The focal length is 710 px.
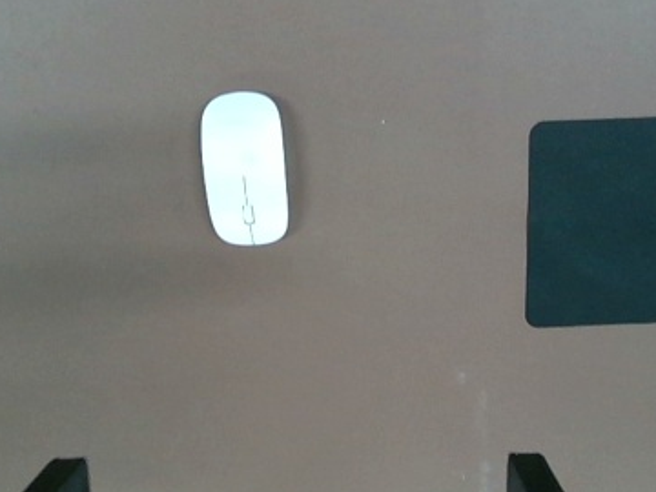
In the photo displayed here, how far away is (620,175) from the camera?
1.686ft

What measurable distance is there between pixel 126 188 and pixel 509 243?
0.952ft

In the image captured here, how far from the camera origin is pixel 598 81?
0.49 metres

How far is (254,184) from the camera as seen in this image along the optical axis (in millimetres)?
515

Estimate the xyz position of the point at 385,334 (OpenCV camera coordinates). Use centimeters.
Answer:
(4.6, 6.9, 56.1)

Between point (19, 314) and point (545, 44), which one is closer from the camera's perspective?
point (545, 44)

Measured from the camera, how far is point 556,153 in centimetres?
51.0

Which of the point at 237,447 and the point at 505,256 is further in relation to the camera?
the point at 237,447

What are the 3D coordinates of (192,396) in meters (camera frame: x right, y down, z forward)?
(-0.109, 0.121, 0.583)

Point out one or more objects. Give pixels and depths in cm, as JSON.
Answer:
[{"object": "mouse", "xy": [246, 172], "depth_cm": 51.2}]

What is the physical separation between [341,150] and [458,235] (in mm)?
110

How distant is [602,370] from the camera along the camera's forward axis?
56.7 cm

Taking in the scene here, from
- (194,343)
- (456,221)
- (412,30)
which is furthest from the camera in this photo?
(194,343)

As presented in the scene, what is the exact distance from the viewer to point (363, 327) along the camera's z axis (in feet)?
1.84

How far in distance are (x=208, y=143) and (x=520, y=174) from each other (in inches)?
9.00

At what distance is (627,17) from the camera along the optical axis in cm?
47.7

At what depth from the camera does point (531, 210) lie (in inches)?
20.66
